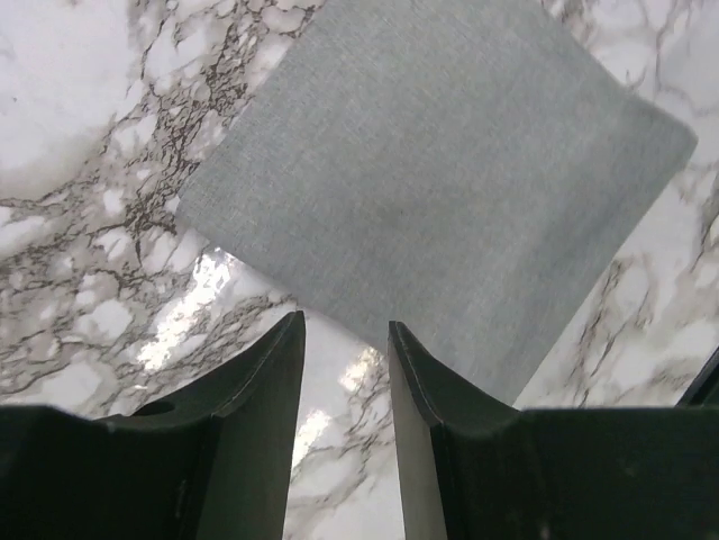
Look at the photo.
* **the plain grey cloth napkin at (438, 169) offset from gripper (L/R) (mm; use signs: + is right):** 56
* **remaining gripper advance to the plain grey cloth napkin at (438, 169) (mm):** 156
